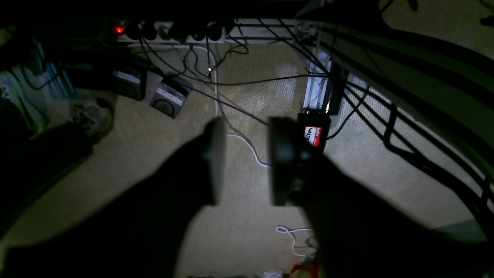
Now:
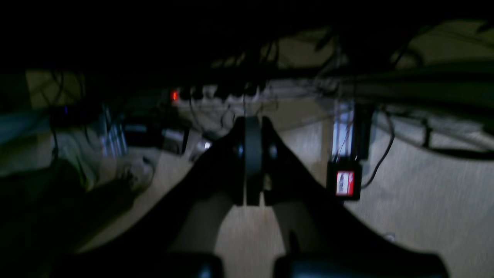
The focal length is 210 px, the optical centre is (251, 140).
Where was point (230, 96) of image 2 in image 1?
[189, 37]
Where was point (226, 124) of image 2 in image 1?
[189, 67]
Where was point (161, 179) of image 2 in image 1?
[122, 123]
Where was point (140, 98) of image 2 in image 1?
[75, 29]
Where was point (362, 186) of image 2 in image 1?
[329, 136]
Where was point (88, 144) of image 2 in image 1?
[26, 83]
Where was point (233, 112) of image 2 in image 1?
[196, 54]
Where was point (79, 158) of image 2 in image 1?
[22, 98]
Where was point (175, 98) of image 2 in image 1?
[120, 32]
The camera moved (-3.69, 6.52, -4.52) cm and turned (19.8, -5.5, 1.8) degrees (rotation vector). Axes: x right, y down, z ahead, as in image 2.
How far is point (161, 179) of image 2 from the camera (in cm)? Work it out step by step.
Same point in image 1: (122, 123)
Lens distortion: small
Corrected for the turn = (122, 123) rotated by (-19.8, 5.5, -1.8) degrees = (145, 200)
Shift in y = 200 - 179 = 21 px
Pixels from centre = 200 - 140 = 60 px
Depth = (focal length * move down - pixels from centre * move ahead) / shift = (210 * 6.52 - 60 * (-4.52)) / 21 = (1369.2 - (-271.2)) / 21 = 1640.4 / 21 = 78.1 cm
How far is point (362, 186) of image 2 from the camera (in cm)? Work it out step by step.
Same point in image 1: (329, 136)
Lens distortion: small
Corrected for the turn = (329, 136) rotated by (-19.8, 5.5, -1.8) degrees = (359, 210)
Shift in y = 210 - 186 = 24 px
Pixels from centre = 210 - 140 = 70 px
Depth = (focal length * move down - pixels from centre * move ahead) / shift = (210 * 6.52 - 70 * (-4.52)) / 24 = (1369.2 - (-316.4)) / 24 = 1685.6 / 24 = 70.2 cm
